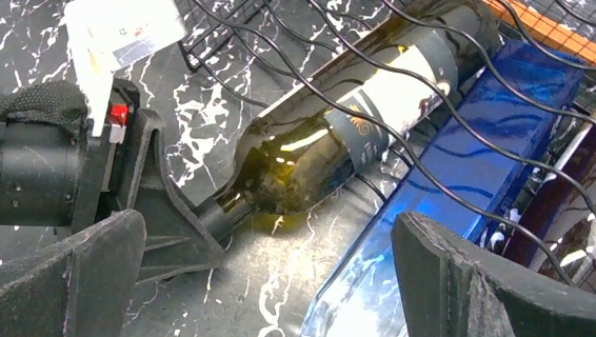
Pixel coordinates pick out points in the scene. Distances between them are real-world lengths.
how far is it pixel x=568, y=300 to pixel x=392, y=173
30.1 centimetres
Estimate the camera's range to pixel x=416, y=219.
13.2 centimetres
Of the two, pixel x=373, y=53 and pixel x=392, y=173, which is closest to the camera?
pixel x=373, y=53
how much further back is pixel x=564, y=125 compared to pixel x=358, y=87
9.0 centimetres
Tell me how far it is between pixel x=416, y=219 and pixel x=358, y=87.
18.3 centimetres
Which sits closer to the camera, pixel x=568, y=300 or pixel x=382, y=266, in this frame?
pixel x=568, y=300
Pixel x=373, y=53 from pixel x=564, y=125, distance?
19.7 centimetres
